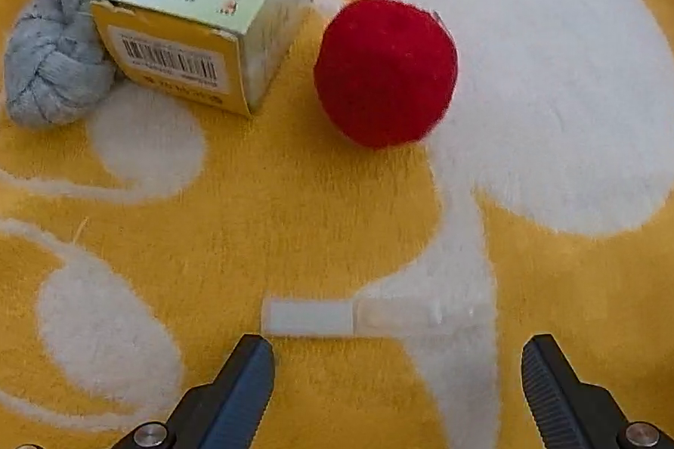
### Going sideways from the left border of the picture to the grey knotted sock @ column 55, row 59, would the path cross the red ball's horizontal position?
no

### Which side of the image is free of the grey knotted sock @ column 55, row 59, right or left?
right

